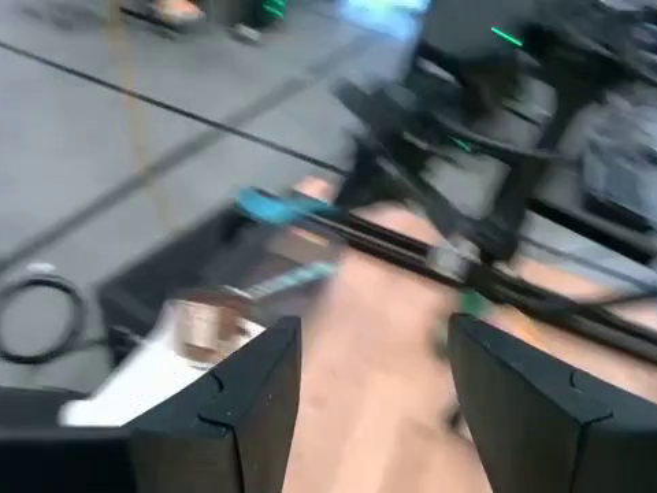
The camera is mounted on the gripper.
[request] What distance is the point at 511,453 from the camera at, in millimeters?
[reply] Estimated at 76 millimeters.
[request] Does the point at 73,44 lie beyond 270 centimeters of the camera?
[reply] Yes.
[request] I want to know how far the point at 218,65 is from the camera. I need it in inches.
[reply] It's about 146.9 inches away.
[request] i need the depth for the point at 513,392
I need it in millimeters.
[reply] Somewhere near 74 millimeters.
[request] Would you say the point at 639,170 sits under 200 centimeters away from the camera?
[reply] Yes.
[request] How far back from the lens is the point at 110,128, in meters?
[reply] Maybe 2.629 meters.
